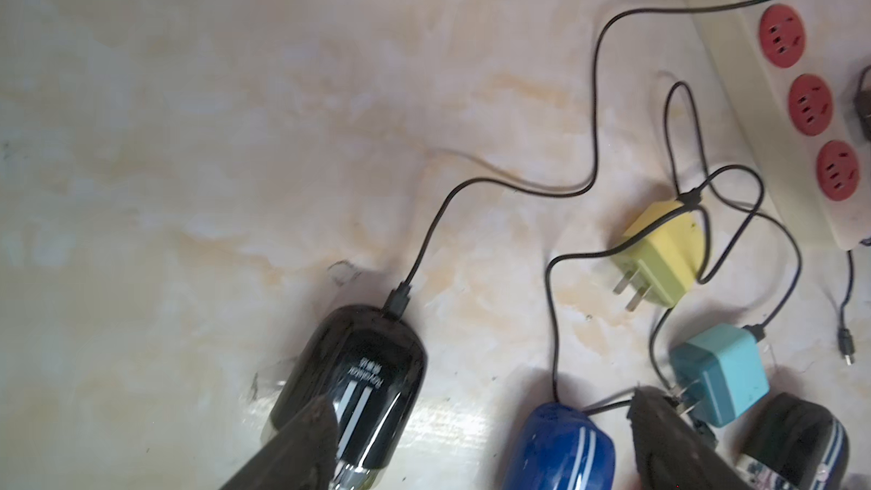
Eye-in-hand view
In a horizontally mirrored copy of this shot, the teal plug adapter located at (721,375) sits on which side of the glossy black electric shaver located at (358,380), left or right? Format: JSON
Answer:
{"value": "left"}
If the picture were rotated 270 degrees clockwise, would the blue striped shaver located at (555,465) appear below or above the glossy black electric shaver located at (358,380)? Format: JSON
Answer:
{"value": "above"}
Which side, right or left, should the arm veer to avoid clipping the teal plug adapter located at (721,375)? Format: JSON
Answer:
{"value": "left"}
Rotate this image 180 degrees: would the glossy black electric shaver located at (358,380) then appear lower than the blue striped shaver located at (555,465)? Format: JSON
Answer:
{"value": "yes"}
If the yellow plug adapter located at (662,254) were knocked straight sideways toward the closer of the photo's left and right edges, which edge would it head for, left or right? Format: JSON
Answer:
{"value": "right"}
